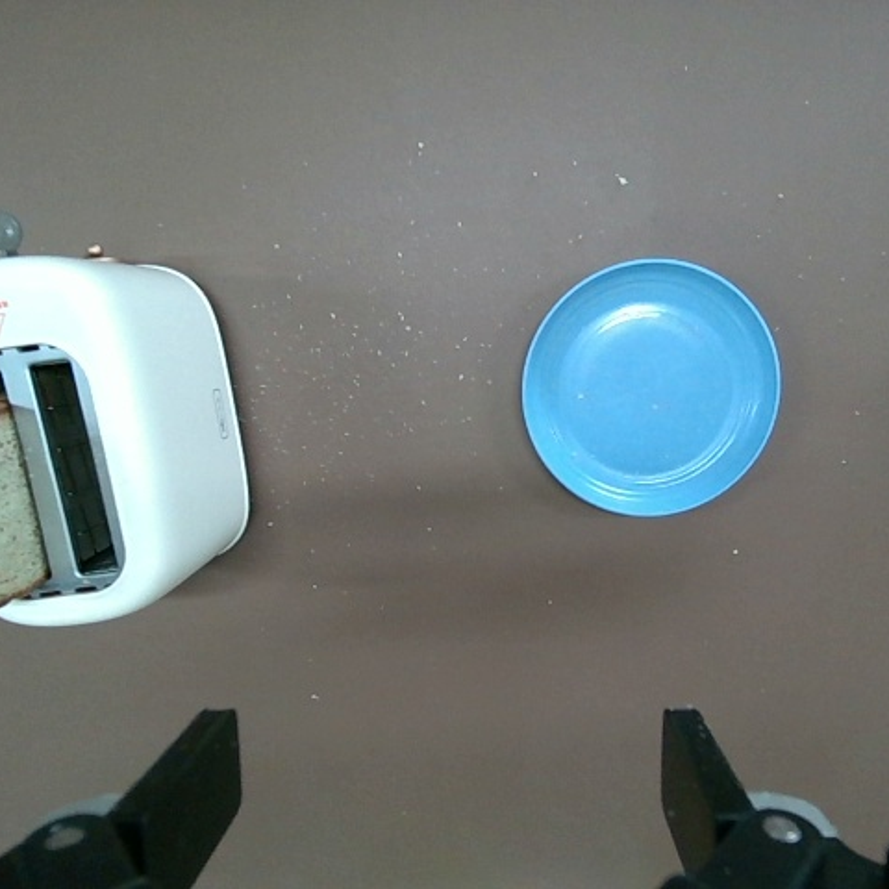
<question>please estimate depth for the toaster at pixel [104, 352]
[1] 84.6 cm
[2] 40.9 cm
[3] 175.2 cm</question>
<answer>[2] 40.9 cm</answer>
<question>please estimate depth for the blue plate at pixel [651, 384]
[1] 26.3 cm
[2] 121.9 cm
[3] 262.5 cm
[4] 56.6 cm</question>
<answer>[4] 56.6 cm</answer>
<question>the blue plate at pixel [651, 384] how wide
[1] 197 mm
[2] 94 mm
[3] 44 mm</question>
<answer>[1] 197 mm</answer>
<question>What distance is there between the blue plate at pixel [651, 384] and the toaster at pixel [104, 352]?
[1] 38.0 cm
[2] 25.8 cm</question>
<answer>[1] 38.0 cm</answer>
